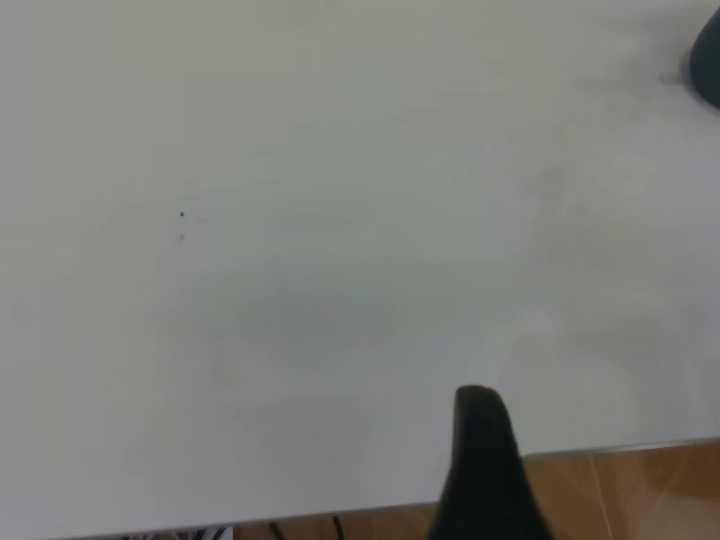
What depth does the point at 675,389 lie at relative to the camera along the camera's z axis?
49.5 cm

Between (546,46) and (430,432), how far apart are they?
23.26 inches

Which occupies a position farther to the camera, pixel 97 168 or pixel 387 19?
pixel 387 19

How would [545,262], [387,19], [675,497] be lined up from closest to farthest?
[545,262] < [387,19] < [675,497]

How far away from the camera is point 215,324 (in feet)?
1.665

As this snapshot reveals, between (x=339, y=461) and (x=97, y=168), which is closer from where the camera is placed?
(x=339, y=461)

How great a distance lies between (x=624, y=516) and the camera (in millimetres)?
1220

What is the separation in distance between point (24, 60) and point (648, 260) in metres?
0.551

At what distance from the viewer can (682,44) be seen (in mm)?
632

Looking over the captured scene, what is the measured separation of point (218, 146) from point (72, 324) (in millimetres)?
183

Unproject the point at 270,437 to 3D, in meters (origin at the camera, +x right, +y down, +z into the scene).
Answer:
(-0.067, 0.109, 0.474)

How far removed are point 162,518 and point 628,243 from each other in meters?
0.395

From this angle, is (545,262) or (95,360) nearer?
(95,360)

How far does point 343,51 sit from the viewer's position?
62.0 centimetres

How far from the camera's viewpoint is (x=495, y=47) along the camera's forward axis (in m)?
0.626

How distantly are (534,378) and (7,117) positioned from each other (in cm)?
47.6

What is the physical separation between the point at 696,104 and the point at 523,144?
0.527ft

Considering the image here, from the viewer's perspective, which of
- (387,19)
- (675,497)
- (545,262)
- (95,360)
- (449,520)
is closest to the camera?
(449,520)

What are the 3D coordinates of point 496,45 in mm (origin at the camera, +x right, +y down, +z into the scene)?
(117, -211, 627)

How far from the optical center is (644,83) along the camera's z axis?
0.612 metres

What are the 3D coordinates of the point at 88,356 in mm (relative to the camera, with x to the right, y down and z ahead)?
(-199, 56, 495)

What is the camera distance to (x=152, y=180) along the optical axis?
55.8 centimetres

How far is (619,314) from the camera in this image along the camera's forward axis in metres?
0.519
